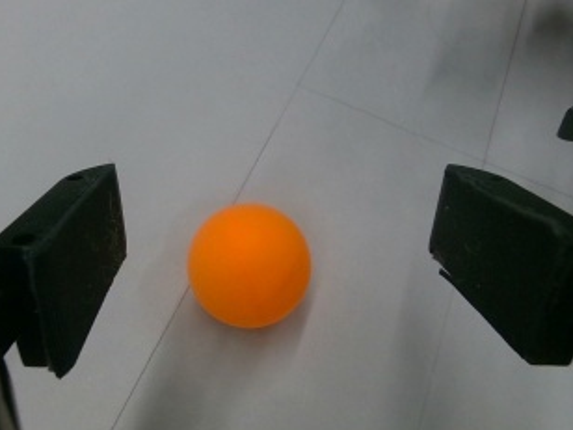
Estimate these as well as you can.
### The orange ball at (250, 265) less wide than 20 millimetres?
No

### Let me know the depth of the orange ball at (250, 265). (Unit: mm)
115

